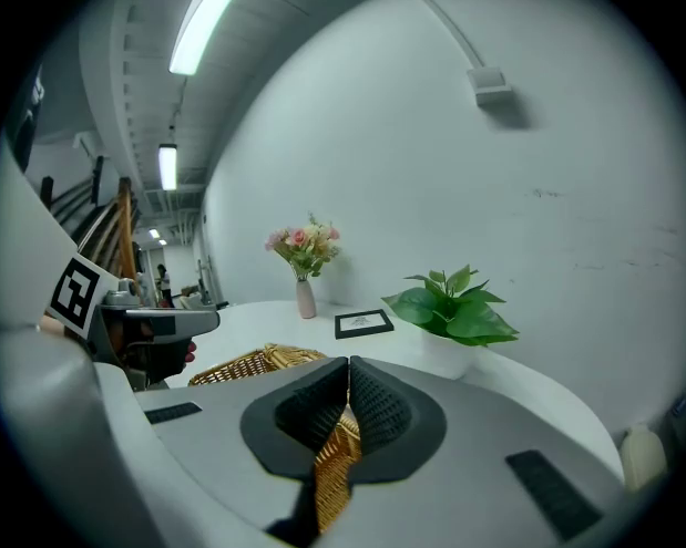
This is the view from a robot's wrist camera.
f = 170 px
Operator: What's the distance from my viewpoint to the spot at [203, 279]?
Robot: 135 inches.
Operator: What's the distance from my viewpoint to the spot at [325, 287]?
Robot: 27 inches.
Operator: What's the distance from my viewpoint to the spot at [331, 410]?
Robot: 3 inches.
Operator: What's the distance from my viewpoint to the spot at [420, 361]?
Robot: 12 inches.
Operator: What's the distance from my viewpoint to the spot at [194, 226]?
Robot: 138 inches.
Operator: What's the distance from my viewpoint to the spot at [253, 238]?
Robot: 43 inches.
